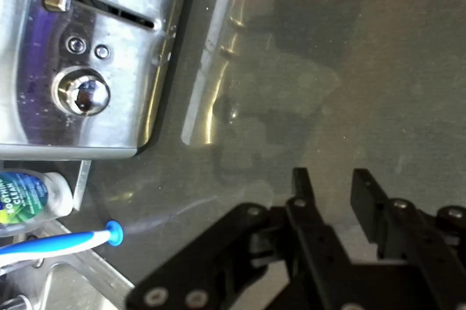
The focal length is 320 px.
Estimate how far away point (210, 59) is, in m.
0.315
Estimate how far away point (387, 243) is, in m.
0.127
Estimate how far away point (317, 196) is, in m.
0.272
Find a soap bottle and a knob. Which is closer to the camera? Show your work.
Soap bottle: pixel (32, 193), depth ~ 39.0 cm
Knob: pixel (82, 88), depth ~ 24.0 cm
Comparison: 24.0 < 39.0
Closer to the camera: knob
